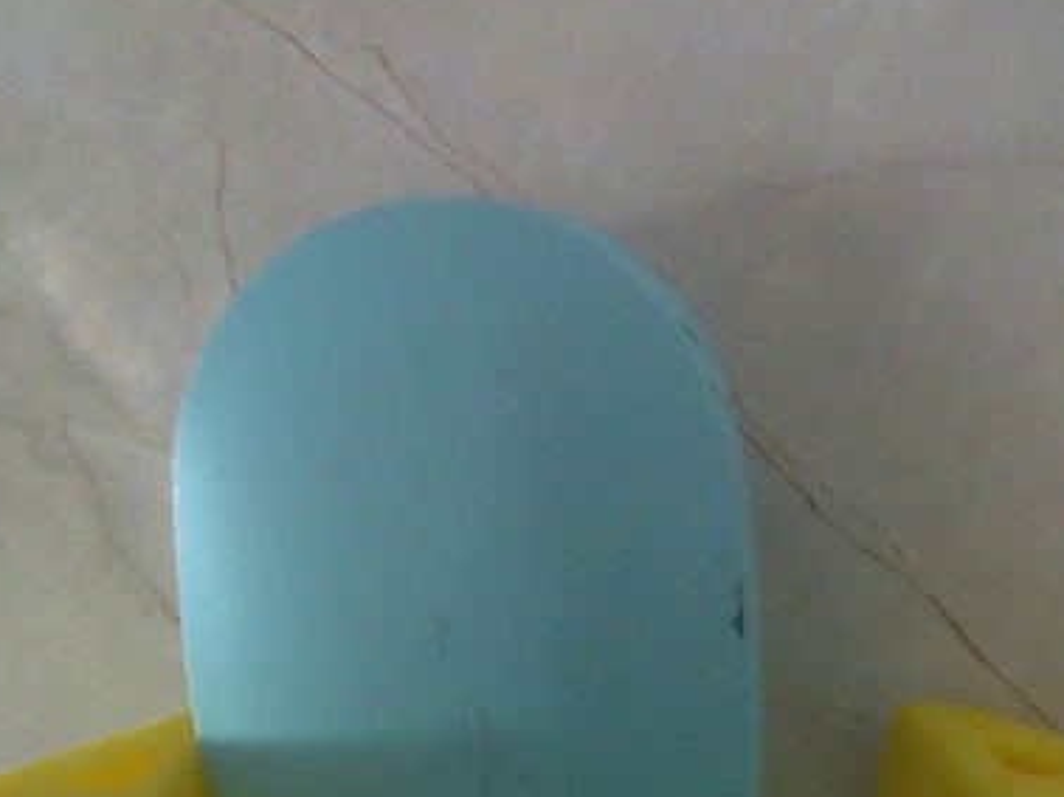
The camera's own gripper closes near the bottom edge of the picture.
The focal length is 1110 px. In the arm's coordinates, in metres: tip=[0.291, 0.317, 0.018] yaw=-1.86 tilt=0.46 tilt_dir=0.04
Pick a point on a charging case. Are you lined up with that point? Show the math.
Charging case: at (465, 629)
Going straight down, the gripper lands at: (567, 767)
Offset right in the image ≈ -0.003 m
Offset up in the image ≈ 0.017 m
Image right, in the arm's axes = (cos(yaw), sin(yaw)) = (cos(-1.86), sin(-1.86)) = (-0.285, -0.958)
Image up, in the arm's axes = (-sin(yaw), cos(yaw)) = (0.958, -0.285)
Move = offset right · image right + offset up · image up = -0.003 · (-0.285, -0.958) + 0.017 · (0.958, -0.285) = (0.017, -0.002) m
Goal = tip + move = (0.291, 0.317) + (0.017, -0.002) = (0.308, 0.315) m
Distance to move = √(0.017² + (-0.002)²) = 0.017 m
Lined up (within 0.02 m)? 0.017 < 0.02, so yes
